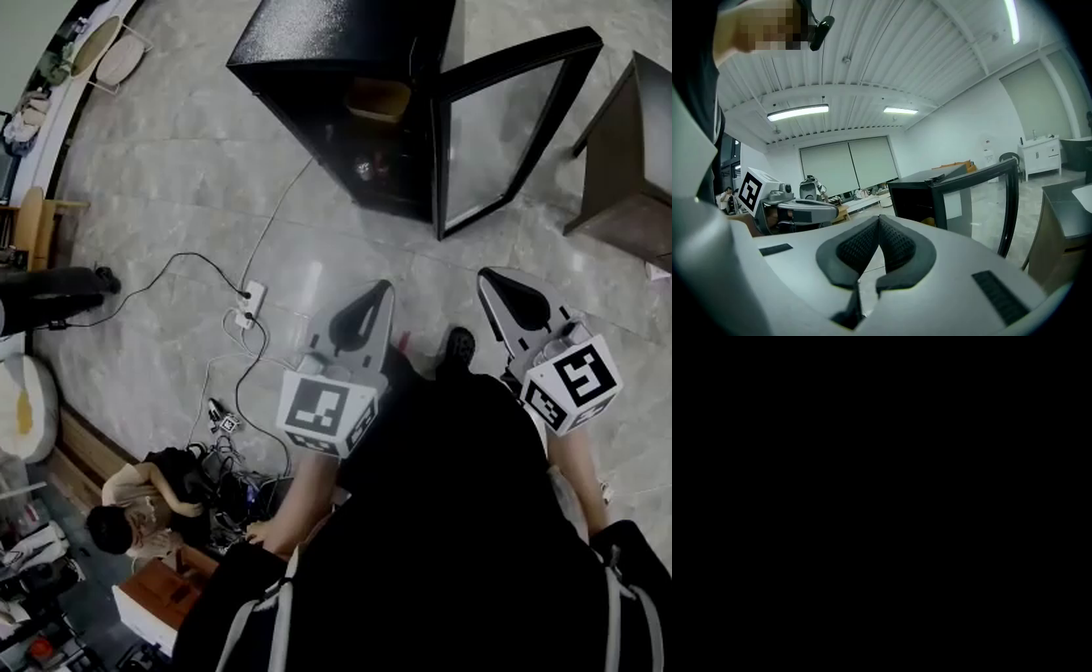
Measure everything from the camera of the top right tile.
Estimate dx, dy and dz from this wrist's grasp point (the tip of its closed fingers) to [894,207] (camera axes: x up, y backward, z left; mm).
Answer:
(-231, -540, -96)

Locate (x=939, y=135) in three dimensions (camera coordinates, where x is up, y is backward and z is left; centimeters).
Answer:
(109.9, -316.8, -207.9)

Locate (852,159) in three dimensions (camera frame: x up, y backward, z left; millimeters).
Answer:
(219, -3639, 1063)

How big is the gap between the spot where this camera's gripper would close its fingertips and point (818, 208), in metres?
0.104

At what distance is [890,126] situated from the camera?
4349 mm

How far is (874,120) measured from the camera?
11.442 feet

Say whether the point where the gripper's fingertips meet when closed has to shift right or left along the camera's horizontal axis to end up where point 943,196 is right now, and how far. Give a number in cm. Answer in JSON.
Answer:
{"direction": "right", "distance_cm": 21.4}

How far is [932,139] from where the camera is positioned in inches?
135.61

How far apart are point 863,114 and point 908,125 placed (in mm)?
2371

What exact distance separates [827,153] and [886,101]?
2.588 m

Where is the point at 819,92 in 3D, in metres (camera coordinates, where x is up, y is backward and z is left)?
(1.364, -1.415, 1.146)

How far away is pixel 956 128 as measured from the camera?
2587 mm

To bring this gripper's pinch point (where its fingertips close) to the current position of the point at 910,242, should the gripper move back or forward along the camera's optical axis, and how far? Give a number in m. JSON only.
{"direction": "back", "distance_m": 0.046}

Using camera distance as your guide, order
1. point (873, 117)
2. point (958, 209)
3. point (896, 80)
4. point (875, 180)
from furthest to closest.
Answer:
point (875, 180) > point (873, 117) > point (896, 80) > point (958, 209)

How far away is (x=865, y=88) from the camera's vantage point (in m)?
1.773

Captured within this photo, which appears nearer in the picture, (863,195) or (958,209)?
(958,209)

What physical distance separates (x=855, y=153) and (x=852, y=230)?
3798 mm

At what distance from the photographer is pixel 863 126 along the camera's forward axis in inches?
145.35

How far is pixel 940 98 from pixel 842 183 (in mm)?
4534

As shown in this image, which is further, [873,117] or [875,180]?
[875,180]

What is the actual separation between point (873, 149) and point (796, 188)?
312.9cm

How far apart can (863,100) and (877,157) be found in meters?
2.282

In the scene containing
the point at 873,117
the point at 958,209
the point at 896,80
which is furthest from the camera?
the point at 873,117

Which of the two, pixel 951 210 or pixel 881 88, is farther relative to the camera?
pixel 881 88

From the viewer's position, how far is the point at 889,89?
204.8 cm

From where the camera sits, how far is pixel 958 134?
2588mm

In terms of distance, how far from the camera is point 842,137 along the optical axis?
11.318 feet
